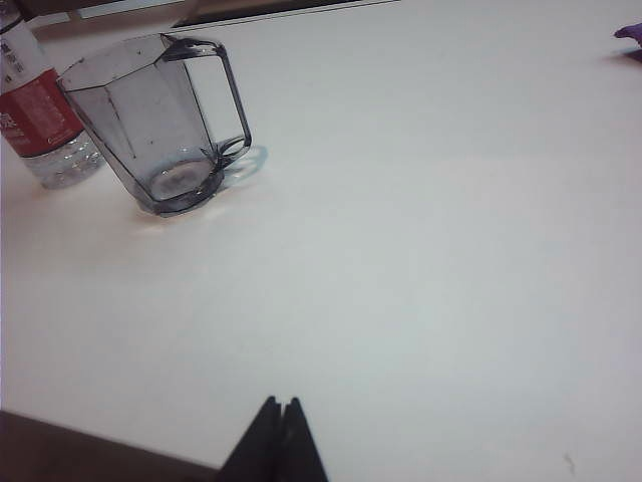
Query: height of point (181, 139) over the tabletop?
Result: about 5.2 centimetres
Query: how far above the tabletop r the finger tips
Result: about 9.9 centimetres
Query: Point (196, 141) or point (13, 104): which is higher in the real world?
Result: point (13, 104)
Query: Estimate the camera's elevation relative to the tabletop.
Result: about 18.7 centimetres
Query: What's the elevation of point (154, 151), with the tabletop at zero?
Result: about 5.2 centimetres
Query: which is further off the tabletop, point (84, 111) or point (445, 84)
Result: point (84, 111)
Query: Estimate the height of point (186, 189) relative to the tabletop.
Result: about 1.6 centimetres
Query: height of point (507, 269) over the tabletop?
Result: about 0.0 centimetres
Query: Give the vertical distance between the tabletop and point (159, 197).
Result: about 1.8 centimetres
